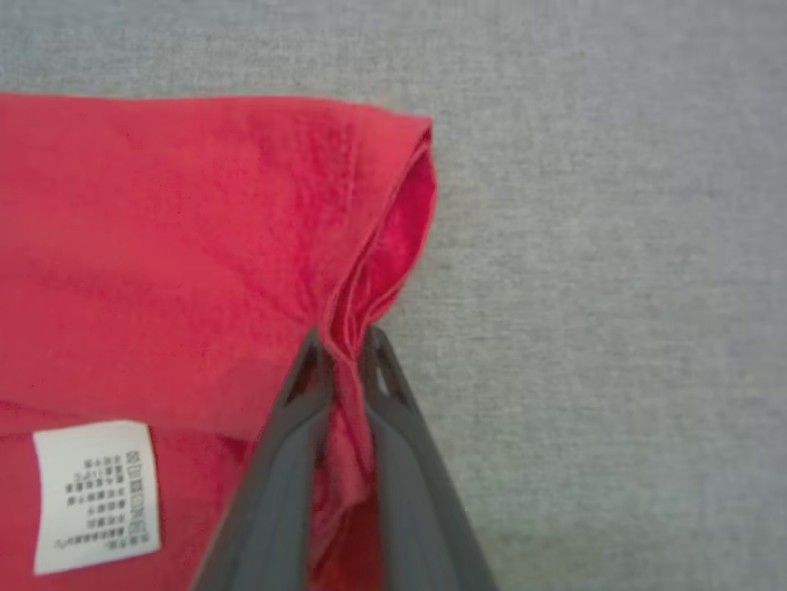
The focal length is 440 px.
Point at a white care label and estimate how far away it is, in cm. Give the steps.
Pixel: (95, 495)
Edges: (89, 423), (98, 563)
Size in pixels = √((98 - 89)² + (563 - 423)²) = 140 px
Actual size ≈ 3.3 cm
Depth = focal length × actual size / size in pixels = 440 × 3.3 / 140 = 10.4 cm
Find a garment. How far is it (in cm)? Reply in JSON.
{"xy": [50, 266], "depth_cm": 11.0}
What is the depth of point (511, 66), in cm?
13.2
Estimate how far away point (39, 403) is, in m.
0.105
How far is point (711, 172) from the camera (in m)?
0.125
